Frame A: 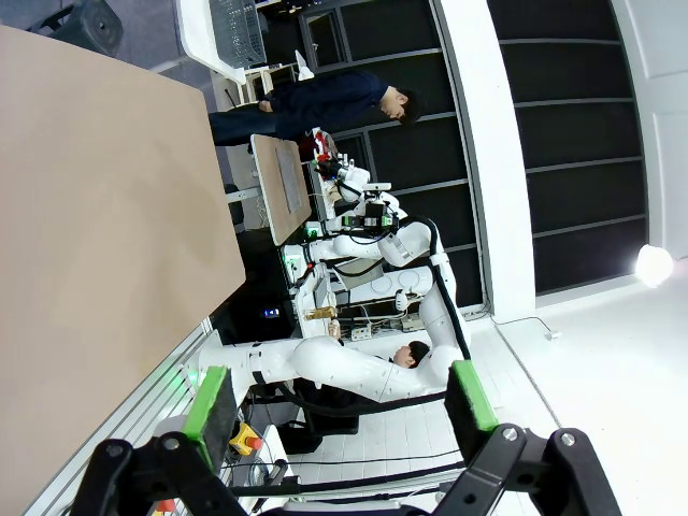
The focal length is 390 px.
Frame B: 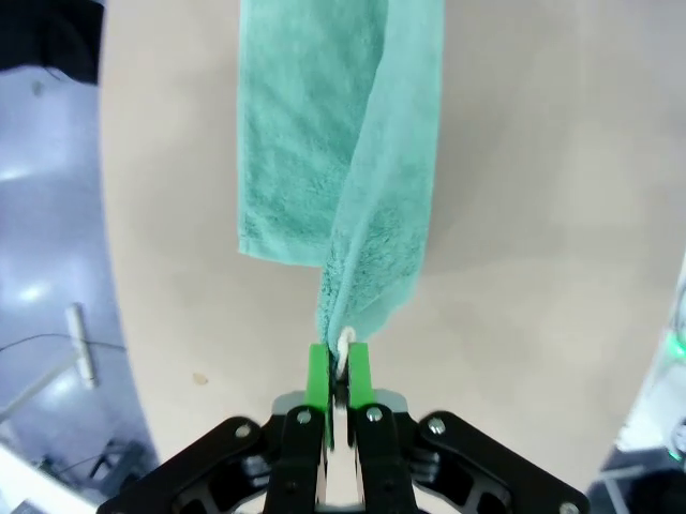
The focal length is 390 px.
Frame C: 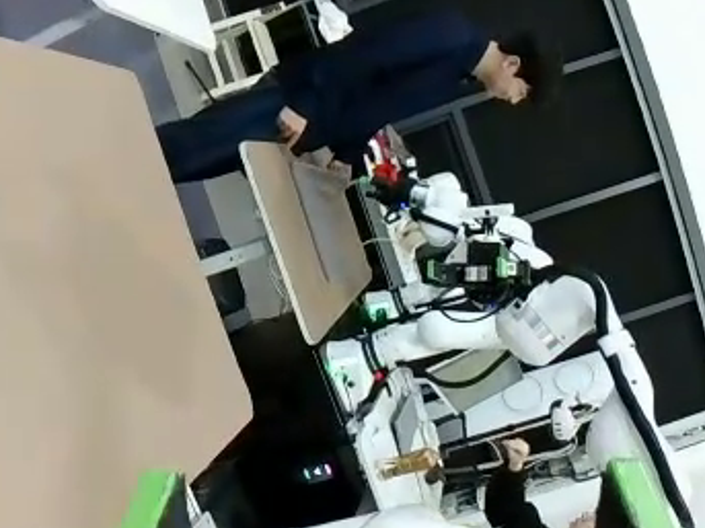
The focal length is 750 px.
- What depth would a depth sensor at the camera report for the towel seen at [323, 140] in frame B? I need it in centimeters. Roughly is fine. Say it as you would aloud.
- Twenty-nine centimetres.
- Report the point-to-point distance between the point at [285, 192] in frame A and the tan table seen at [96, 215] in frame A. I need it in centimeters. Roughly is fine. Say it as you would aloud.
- One hundred seventy-six centimetres.
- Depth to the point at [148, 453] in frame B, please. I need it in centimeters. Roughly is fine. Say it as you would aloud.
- One hundred seventy-nine centimetres.
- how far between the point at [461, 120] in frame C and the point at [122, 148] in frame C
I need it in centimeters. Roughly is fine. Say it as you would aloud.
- Three hundred eighty-one centimetres.
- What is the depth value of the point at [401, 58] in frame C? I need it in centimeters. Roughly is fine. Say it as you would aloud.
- Two hundred nineteen centimetres.
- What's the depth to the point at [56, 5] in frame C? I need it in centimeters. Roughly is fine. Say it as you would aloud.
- Two hundred seventy-one centimetres.
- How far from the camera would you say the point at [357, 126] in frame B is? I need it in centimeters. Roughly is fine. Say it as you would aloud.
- Twenty-eight centimetres.
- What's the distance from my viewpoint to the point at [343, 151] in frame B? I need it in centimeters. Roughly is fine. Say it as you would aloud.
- Twenty-nine centimetres.
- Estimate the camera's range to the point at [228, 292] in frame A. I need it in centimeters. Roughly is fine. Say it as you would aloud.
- One hundred two centimetres.
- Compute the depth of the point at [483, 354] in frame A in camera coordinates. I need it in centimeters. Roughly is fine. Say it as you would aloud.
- Three hundred ninety-nine centimetres.
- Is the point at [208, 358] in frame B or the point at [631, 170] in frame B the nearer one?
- The point at [631, 170] in frame B.
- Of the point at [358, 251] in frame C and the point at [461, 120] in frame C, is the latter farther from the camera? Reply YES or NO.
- YES.
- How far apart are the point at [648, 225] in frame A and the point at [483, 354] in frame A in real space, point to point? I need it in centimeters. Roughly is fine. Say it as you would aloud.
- Three hundred thirteen centimetres.
